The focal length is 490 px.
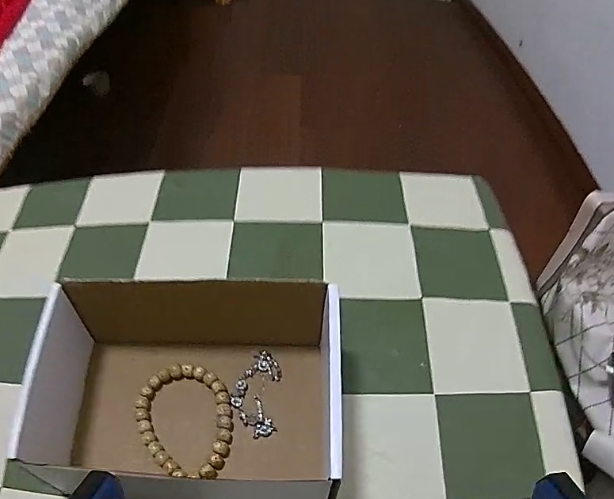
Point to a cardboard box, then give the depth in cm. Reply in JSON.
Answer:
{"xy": [188, 491], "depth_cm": 23.0}

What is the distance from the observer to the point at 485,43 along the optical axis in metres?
1.779

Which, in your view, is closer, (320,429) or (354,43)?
(320,429)

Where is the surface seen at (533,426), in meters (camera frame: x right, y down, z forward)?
(0.161, 0.120, 0.302)

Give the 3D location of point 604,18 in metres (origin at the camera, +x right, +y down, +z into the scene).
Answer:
(0.733, -0.631, 0.983)

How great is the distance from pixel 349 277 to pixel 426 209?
0.111 m

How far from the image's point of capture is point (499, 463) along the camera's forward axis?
0.934 feet

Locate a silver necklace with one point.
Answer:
(263,365)

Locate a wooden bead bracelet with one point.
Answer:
(139,416)

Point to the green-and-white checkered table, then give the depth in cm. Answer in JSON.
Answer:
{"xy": [393, 367], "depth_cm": 33.2}

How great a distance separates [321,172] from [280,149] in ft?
2.577

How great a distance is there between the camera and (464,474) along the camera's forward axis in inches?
11.03

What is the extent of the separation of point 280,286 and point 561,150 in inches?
49.77

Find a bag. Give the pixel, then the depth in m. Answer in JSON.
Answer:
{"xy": [608, 288], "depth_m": 0.696}

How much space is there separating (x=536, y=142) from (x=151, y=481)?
1.430 metres

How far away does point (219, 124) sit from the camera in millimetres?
1297

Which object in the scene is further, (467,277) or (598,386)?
(598,386)

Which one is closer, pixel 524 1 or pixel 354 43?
pixel 524 1

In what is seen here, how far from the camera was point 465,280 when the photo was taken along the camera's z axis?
38.6 cm

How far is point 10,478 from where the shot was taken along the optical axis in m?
0.265

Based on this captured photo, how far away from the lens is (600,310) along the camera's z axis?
2.168ft

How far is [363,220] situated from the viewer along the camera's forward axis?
1.399 feet
